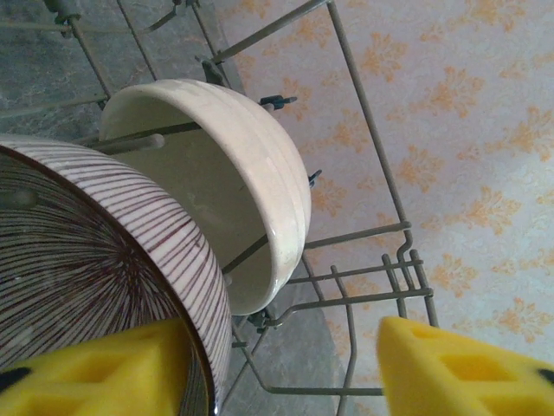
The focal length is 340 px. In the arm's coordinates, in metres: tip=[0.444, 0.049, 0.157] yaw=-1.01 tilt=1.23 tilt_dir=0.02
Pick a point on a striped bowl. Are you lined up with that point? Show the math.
Striped bowl: pixel (66, 283)
Going straight down, the gripper lands at: (41, 354)
Offset right in the image ≈ -0.024 m (measured in the arm's xy plane; from this camera angle, the point appears right of the landing spot)
Offset up in the image ≈ 0.021 m
Image right, in the arm's axes = (cos(yaw), sin(yaw)) = (cos(-1.01), sin(-1.01)) = (0.532, -0.847)
Image up, in the arm's axes = (-sin(yaw), cos(yaw)) = (0.847, 0.532)
Move = offset right × image right + offset up × image up = -0.024 × (0.532, -0.847) + 0.021 × (0.847, 0.532) = (0.005, 0.032) m
Target = tip + move = (0.444, 0.049) + (0.005, 0.032) = (0.449, 0.081) m
Length of the move = √(0.005² + 0.032²) = 0.032 m
Lined up (within 0.02 m)? 0.032 ≥ 0.02, so no
